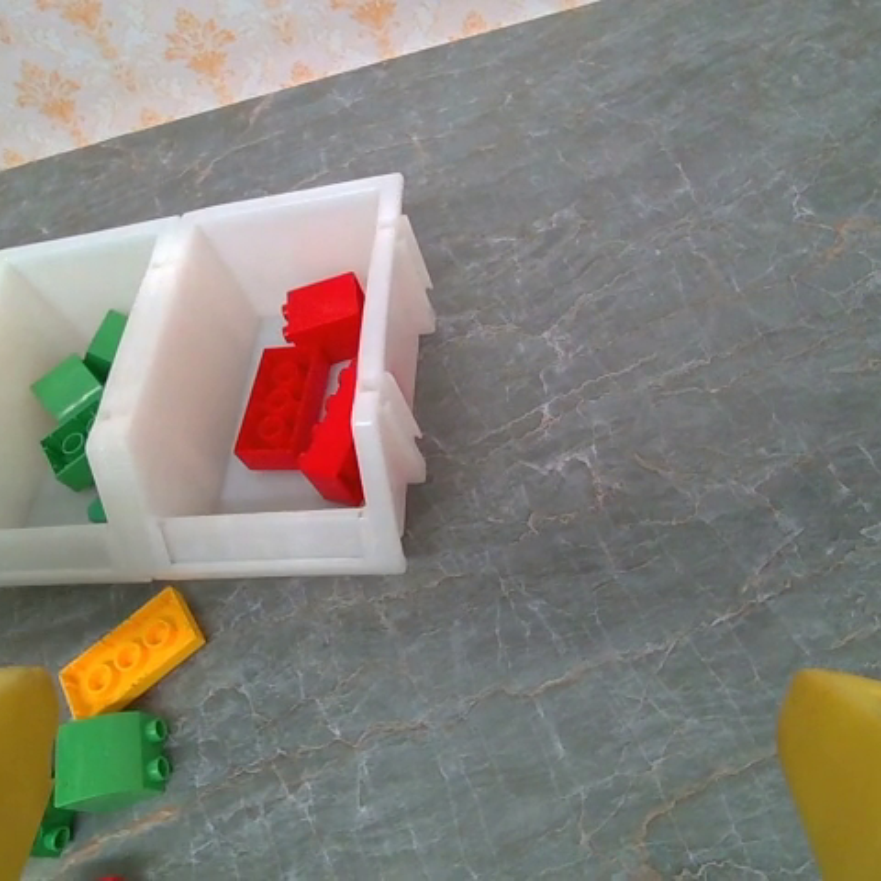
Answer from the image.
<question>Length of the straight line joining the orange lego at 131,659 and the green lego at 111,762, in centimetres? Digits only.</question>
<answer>4.8</answer>
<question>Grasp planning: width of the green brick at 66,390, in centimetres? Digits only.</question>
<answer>3.2</answer>
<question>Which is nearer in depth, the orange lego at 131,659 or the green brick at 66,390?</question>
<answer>orange lego</answer>
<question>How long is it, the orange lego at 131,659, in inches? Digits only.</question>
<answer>2.6</answer>
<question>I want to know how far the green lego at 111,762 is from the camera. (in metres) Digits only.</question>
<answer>0.287</answer>
